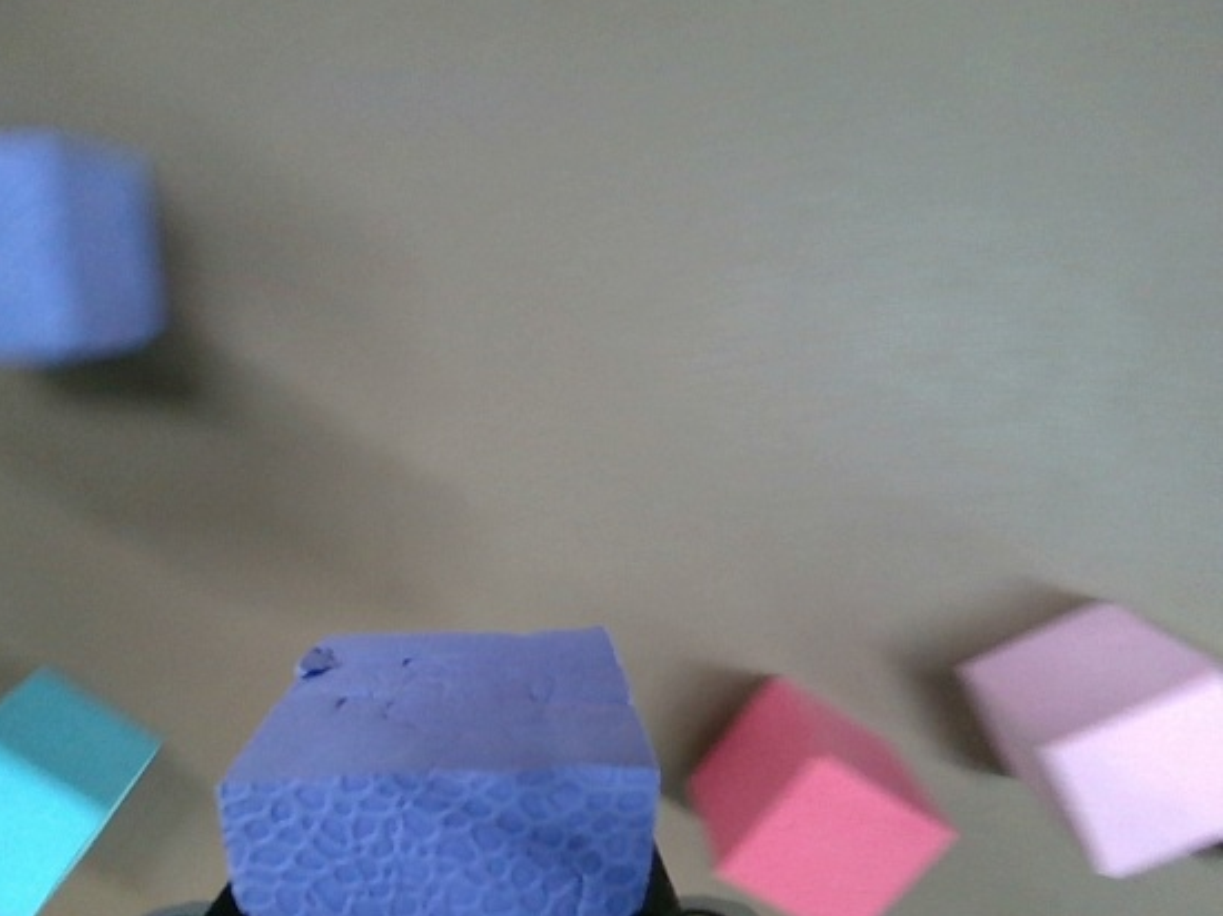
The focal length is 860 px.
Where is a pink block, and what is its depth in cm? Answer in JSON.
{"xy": [826, 828], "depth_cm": 29.9}
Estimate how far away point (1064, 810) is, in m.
0.30
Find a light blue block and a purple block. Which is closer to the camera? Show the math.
Light blue block: at (34, 777), depth ≈ 30.7 cm
Purple block: at (439, 803), depth ≈ 11.3 cm
Depths: 11.3 < 30.7
Answer: purple block
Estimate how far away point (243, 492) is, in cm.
33.1
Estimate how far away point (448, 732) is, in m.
0.13
